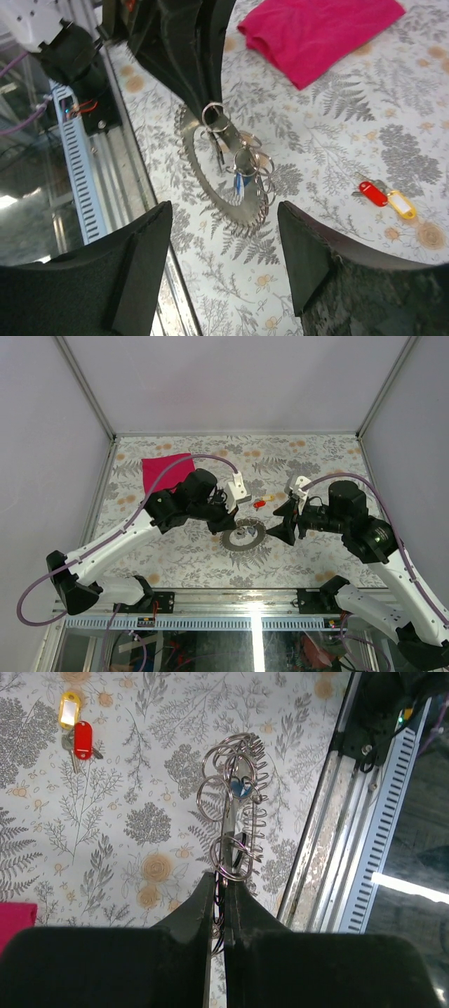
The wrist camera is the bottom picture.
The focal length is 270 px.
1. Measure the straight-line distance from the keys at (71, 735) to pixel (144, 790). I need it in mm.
Just about 120mm.
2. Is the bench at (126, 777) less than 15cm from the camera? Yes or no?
No.
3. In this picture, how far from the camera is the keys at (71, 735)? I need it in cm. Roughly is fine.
I'd estimate 36cm.
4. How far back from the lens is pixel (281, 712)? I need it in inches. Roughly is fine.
It's about 15in away.
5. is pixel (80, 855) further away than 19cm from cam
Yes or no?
Yes.
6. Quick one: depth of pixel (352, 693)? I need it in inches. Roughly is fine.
Estimated at 16in.
